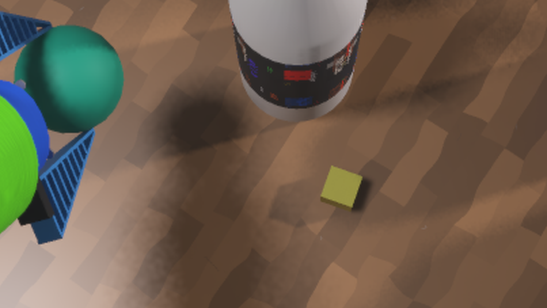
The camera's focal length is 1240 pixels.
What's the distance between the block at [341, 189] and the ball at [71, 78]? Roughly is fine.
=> 0.24 metres
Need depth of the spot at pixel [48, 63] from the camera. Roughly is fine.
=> 0.62 metres
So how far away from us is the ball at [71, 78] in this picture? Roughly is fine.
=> 0.62 metres
